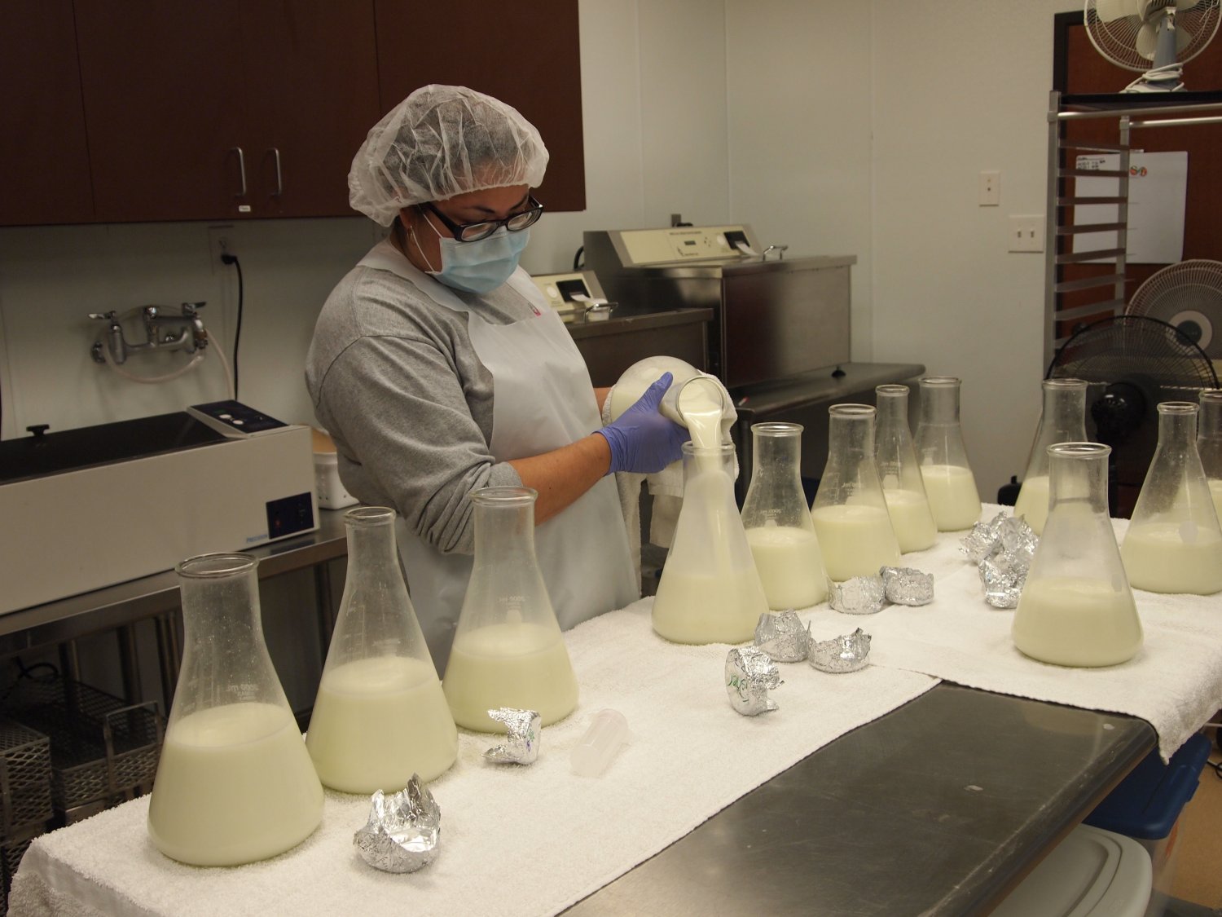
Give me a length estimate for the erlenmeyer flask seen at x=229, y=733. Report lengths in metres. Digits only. 0.29
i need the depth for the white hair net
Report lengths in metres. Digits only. 2.14
